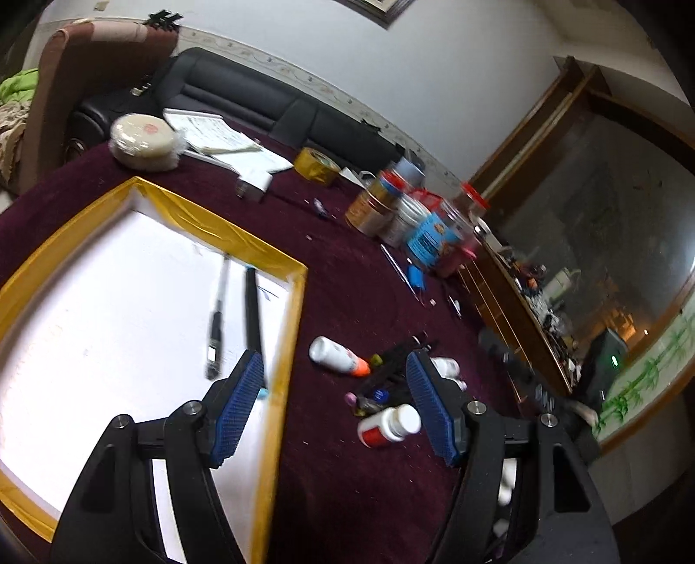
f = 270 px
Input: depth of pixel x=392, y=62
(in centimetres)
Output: 118.3cm
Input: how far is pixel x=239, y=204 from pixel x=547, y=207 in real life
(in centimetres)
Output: 158.8cm
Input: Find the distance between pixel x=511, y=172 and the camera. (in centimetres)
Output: 124.4cm
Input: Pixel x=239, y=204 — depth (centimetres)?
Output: 36.5cm
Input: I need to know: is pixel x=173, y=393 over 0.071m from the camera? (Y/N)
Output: Y
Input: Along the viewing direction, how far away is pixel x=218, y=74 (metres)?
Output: 1.003m
